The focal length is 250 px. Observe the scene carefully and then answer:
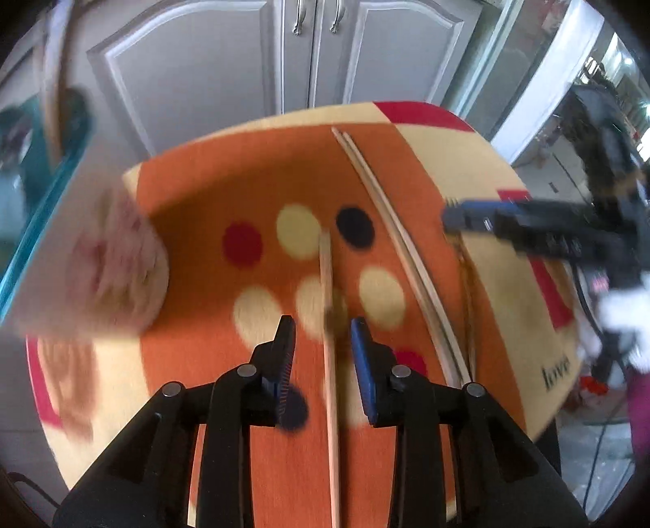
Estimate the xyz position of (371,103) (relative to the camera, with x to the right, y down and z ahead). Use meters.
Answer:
(0.058, -0.187, 0.241)

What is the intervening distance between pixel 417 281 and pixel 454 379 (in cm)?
7.2

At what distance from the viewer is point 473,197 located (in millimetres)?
201

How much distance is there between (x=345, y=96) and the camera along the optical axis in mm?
480

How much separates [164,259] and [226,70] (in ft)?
1.246

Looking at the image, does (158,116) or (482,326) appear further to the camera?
(158,116)

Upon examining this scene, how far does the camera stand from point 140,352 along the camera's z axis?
128 mm

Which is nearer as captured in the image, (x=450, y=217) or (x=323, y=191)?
(x=450, y=217)

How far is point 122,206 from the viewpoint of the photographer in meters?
0.087

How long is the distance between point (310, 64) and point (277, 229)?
41.7 centimetres

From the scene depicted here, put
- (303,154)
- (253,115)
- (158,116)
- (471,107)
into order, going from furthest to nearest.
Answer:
1. (471,107)
2. (253,115)
3. (158,116)
4. (303,154)

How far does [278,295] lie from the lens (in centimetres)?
15.3

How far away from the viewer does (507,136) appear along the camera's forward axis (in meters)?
0.466

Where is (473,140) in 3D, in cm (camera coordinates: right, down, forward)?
(18.9, -15.5, 24.0)

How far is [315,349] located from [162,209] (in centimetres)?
15.9

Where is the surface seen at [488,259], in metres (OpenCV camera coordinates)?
(0.140, -0.005, 0.177)

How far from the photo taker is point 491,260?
17.7 centimetres

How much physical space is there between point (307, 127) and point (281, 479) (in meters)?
0.280

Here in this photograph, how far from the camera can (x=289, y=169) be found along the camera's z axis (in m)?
0.191

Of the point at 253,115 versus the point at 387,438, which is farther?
the point at 253,115

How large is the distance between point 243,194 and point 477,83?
30.19 inches

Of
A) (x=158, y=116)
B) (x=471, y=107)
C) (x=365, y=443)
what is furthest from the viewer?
(x=471, y=107)

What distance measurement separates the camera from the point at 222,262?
0.517ft
